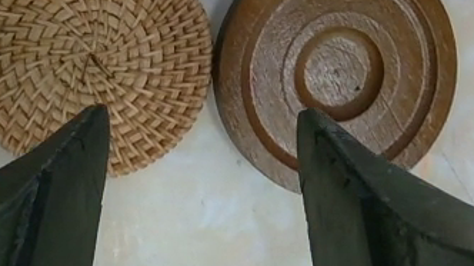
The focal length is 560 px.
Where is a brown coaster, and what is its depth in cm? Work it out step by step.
Location: (340, 32)
Edges: (215, 87), (453, 37)
Size in pixels = sqrt((453 - 215)^2 + (87 - 37)^2) = 243 px
Physical size: about 10.9 cm
Distance = focal length * physical size / size in pixels = 560 * 10.9 / 243 = 25.1 cm
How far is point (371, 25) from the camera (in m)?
0.24
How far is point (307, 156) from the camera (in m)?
0.13
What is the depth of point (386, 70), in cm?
24.2
